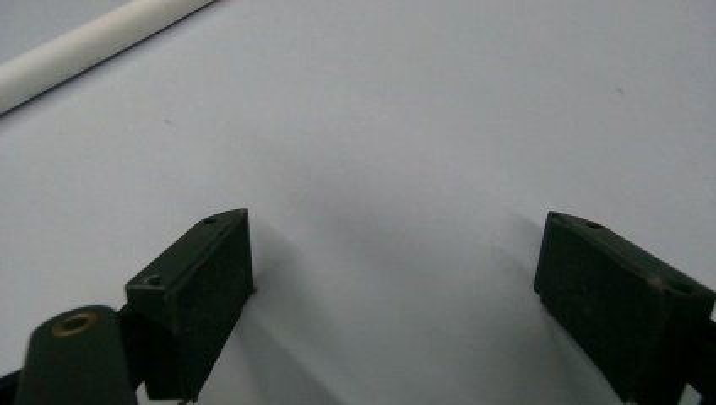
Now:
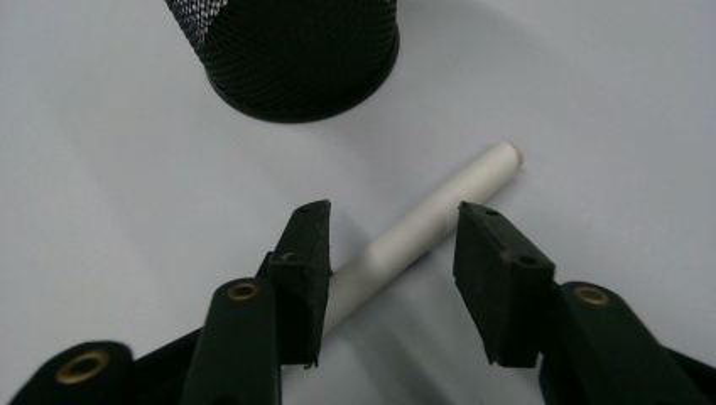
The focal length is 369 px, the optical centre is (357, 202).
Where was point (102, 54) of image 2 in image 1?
out of view
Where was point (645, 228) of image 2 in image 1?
[319, 18]
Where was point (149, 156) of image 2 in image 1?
out of view
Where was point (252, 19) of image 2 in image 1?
out of view
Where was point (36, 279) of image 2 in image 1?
out of view
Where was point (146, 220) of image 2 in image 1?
out of view
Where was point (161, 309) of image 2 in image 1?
out of view
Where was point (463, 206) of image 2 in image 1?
on the gripper
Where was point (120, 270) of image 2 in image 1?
out of view
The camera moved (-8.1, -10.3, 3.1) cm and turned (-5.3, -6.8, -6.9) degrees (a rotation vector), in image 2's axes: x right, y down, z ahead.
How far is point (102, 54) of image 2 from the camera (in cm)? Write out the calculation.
Match in image 1: out of view, so can't triangulate
Estimated depth ~ 16.2 cm
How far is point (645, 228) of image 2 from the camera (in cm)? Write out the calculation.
Match in image 1: (319, 18)
Lens distortion: small
Without the rotation = (319, 18) rotated by (5.3, 6.8, 6.9) degrees = (388, -27)
Parallax in x = 388 - 645 = -257 px
Pixels from centre = 388 - 357 = 31 px
Depth = (focal length * move right - pixels from centre * move ahead) / parallax = (369 * (-8.1) - 31 * 3.1) / (-257) = (-2988.9 - 96.1) / (-257) = -3085 / (-257) = 12.0 cm
